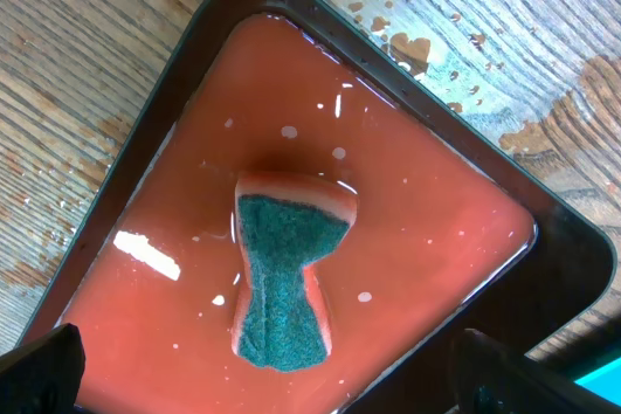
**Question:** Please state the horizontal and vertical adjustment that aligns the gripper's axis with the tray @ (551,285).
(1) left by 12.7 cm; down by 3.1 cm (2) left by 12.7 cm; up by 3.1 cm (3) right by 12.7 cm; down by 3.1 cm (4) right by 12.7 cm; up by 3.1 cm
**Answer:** (3) right by 12.7 cm; down by 3.1 cm

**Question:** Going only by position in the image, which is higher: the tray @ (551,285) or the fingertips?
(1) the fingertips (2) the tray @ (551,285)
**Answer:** (2) the tray @ (551,285)

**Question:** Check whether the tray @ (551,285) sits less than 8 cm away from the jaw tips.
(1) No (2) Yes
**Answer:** (1) No

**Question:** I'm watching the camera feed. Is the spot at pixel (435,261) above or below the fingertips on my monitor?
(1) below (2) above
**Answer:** (2) above

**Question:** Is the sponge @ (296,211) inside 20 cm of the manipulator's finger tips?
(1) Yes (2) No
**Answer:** (1) Yes

